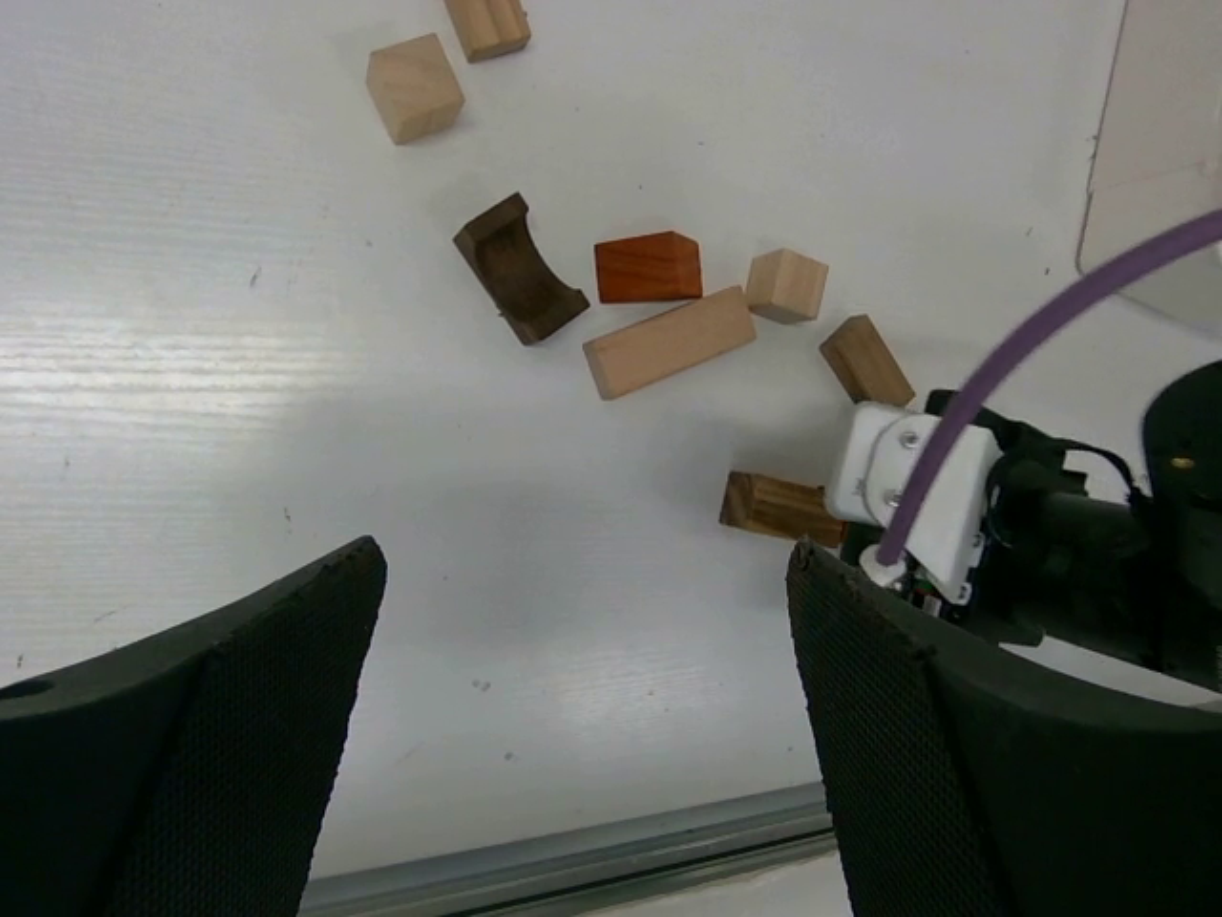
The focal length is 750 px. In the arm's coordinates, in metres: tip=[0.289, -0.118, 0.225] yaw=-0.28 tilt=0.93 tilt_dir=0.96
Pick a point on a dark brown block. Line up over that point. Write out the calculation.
Dark brown block: at (537, 304)
Where the gripper would land: (416, 489)
Offset right in the image ≈ 0.049 m
Offset up in the image ≈ 0.085 m
Image right, in the arm's axes = (cos(yaw), sin(yaw)) = (cos(-0.28), sin(-0.28)) = (0.961, -0.276)
Image up, in the arm's axes = (-sin(yaw), cos(yaw)) = (0.276, 0.961)
Move = offset right · image right + offset up · image up = 0.049 · (0.961, -0.276) + 0.085 · (0.276, 0.961) = (0.071, 0.068) m
New position = tip + move = (0.289, -0.118) + (0.071, 0.068) = (0.360, -0.050) m
Distance to move = √(0.071² + 0.068²) = 0.098 m
Lined up already (within 0.02 m)? 0.098 ≥ 0.02, so no
